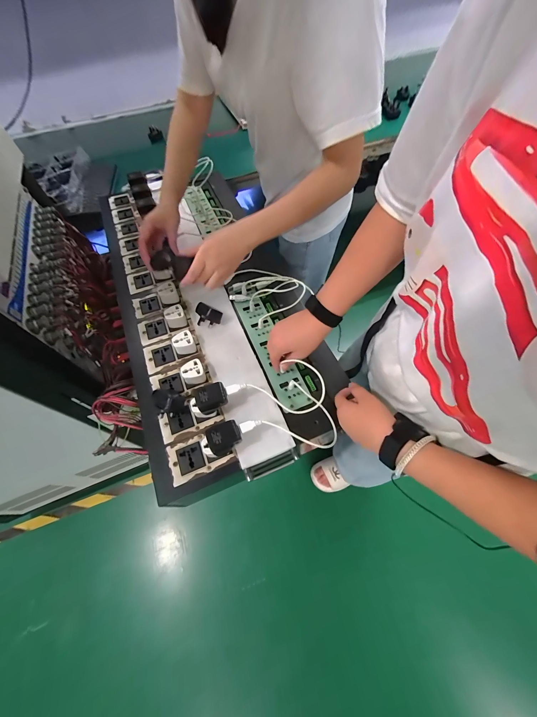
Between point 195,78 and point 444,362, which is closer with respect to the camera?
point 444,362

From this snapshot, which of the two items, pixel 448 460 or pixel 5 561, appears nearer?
pixel 448 460

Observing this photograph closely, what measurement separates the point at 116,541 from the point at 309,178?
5.382ft

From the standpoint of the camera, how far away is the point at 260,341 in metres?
0.55

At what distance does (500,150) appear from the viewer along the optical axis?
0.16 m

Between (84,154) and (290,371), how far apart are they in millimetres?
1149

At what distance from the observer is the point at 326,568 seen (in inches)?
43.68

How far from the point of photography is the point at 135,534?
50.86 inches

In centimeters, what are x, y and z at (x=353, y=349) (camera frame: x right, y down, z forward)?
(23.0, -2.5, 71.4)

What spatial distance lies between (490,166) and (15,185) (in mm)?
963

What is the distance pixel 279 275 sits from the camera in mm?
607

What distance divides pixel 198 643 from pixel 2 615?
0.76 m

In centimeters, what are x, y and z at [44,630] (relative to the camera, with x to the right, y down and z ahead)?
(-86.0, 104.4, 101.2)

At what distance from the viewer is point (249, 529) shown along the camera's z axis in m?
1.24

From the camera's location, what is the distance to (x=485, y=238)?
0.18m

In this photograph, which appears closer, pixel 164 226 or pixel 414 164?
pixel 414 164

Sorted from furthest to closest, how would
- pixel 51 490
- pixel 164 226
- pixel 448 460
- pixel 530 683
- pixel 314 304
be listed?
pixel 530 683 → pixel 51 490 → pixel 164 226 → pixel 314 304 → pixel 448 460

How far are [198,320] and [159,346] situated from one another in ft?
0.31

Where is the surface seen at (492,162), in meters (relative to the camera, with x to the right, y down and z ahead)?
(0.141, -0.123, 0.166)

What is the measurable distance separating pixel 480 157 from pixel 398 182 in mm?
136

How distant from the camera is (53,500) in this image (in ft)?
3.33

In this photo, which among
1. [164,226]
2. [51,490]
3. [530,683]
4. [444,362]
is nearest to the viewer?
[444,362]

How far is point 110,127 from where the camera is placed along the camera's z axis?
1.28 metres
